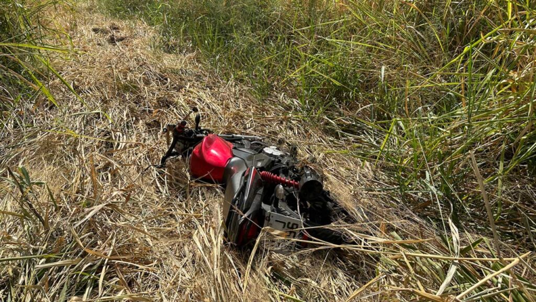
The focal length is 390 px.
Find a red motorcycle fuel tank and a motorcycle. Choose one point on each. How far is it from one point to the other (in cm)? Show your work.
Red motorcycle fuel tank: at (210, 158), depth ≈ 279.0 cm
Motorcycle: at (256, 185), depth ≈ 238.5 cm
Offset across the image ≈ 37.4 cm
Depth offset = 279.0 - 238.5 = 40.5 cm
Straight-line distance = sqrt(offset across the image^2 + depth offset^2) = sqrt(37.4^2 + 40.5^2) = 55.1 cm
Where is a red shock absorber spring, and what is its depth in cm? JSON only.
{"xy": [278, 179], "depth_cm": 248.6}
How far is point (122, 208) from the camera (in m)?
2.609
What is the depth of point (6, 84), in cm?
334.9
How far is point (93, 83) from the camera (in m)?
3.955
